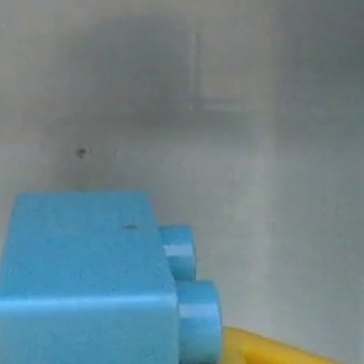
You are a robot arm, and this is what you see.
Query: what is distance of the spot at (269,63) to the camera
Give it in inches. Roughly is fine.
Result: 5 in
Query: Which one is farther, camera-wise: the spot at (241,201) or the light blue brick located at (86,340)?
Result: the spot at (241,201)
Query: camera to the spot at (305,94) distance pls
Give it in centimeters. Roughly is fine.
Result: 14 cm
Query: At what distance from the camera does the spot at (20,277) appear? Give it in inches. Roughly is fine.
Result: 3 in
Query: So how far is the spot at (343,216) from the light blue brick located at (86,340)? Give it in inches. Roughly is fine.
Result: 4 in
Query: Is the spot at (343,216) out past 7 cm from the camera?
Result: yes
